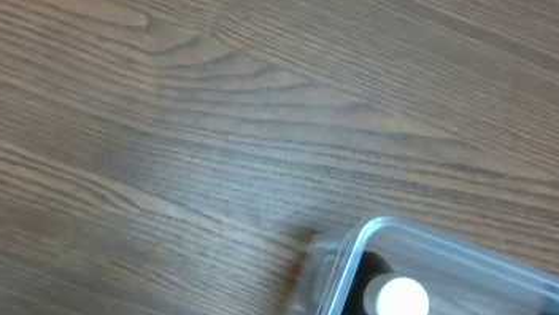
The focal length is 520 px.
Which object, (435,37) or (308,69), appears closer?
(308,69)

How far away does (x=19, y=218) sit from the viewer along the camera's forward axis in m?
0.337

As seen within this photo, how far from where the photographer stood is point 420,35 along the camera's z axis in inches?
17.14

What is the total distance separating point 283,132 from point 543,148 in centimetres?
22.0

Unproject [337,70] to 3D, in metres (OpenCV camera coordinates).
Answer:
(0.043, -0.066, 0.413)

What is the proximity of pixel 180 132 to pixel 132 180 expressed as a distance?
0.049 metres

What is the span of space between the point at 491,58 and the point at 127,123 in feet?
0.971

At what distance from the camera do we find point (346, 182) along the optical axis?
406mm

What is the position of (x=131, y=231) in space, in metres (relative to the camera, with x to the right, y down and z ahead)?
(-0.106, 0.053, 0.357)

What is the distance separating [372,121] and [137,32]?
190 millimetres

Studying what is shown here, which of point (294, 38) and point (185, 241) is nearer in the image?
point (185, 241)

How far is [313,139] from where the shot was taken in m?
0.402

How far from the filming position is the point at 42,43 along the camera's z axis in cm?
35.5

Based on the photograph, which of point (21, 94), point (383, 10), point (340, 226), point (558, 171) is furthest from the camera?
point (558, 171)

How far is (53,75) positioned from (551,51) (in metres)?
0.399

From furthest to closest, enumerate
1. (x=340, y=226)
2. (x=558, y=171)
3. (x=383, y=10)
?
(x=558, y=171), (x=383, y=10), (x=340, y=226)

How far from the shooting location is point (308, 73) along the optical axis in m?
0.406

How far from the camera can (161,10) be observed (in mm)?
381

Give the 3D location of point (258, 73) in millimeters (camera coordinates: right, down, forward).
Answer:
(-18, -62, 396)

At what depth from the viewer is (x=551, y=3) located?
47.1 centimetres

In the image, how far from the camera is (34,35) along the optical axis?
0.354 m

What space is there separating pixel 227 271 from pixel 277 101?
0.434 ft

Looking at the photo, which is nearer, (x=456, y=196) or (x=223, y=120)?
(x=223, y=120)
